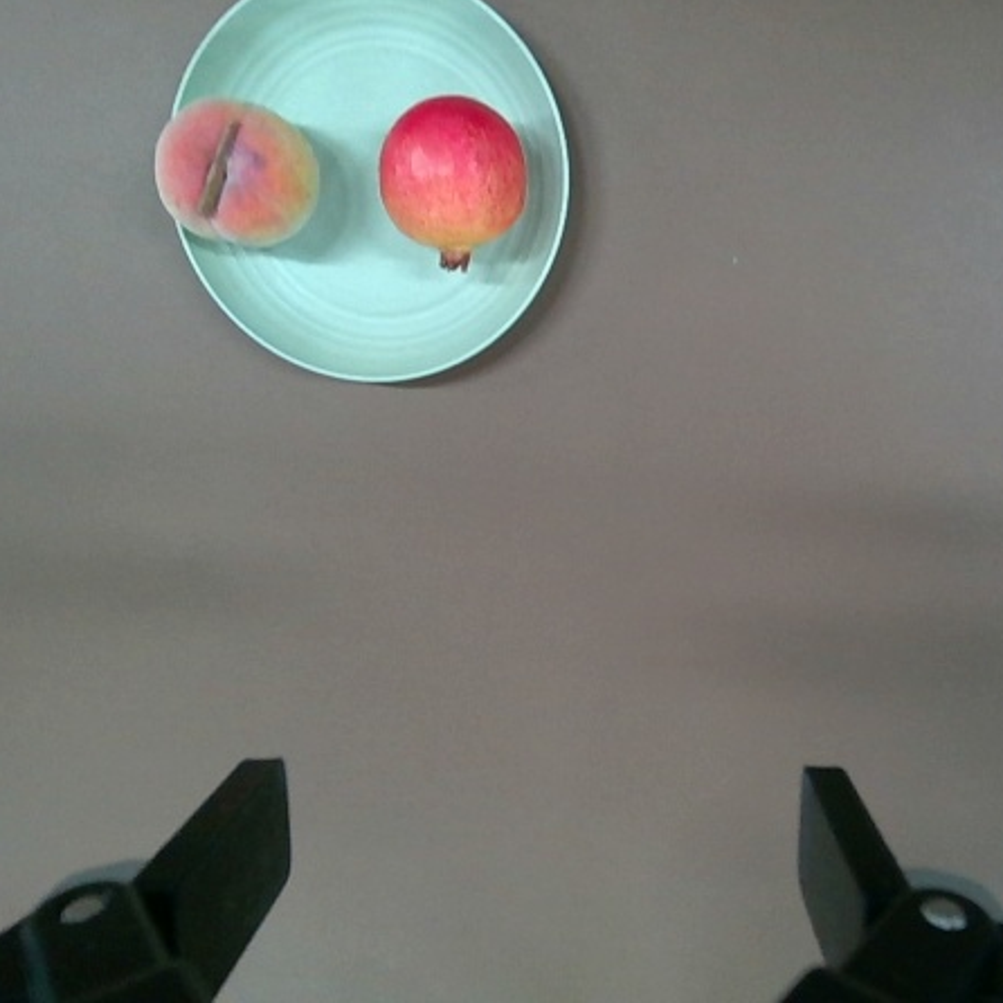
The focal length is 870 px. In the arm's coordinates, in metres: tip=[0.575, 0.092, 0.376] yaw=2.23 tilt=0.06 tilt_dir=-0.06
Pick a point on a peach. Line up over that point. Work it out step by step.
Peach: pixel (237, 172)
Where the gripper would land: (612, 464)
Offset right in the image ≈ -0.190 m
Offset up in the image ≈ 0.166 m
Image right, in the arm's axes = (cos(yaw), sin(yaw)) = (cos(2.23), sin(2.23)) = (-0.612, 0.790)
Image up, in the arm's axes = (-sin(yaw), cos(yaw)) = (-0.790, -0.612)
Move = offset right · image right + offset up · image up = -0.190 · (-0.612, 0.790) + 0.166 · (-0.790, -0.612) = (-0.015, -0.252) m
Goal = tip + move = (0.575, 0.092) + (-0.015, -0.252) = (0.560, -0.160) m
Length of the move = √((-0.015)² + (-0.252)²) = 0.252 m
Lined up before the move (within 0.02 m)? 0.252 ≥ 0.02, so no
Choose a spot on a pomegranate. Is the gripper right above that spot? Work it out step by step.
Pomegranate: pixel (453, 158)
Where the gripper would land: (612, 464)
Offset right in the image ≈ -0.076 m
Offset up in the image ≈ 0.169 m
Image right, in the arm's axes = (cos(yaw), sin(yaw)) = (cos(2.23), sin(2.23)) = (-0.612, 0.790)
Image up, in the arm's axes = (-sin(yaw), cos(yaw)) = (-0.790, -0.612)
Move = offset right · image right + offset up · image up = -0.076 · (-0.612, 0.790) + 0.169 · (-0.790, -0.612) = (-0.087, -0.163) m
Goal = tip + move = (0.575, 0.092) + (-0.087, -0.163) = (0.488, -0.071) m
Length of the move = √((-0.087)² + (-0.163)²) = 0.185 m
Lined up (within 0.02 m)? 0.185 ≥ 0.02, so no
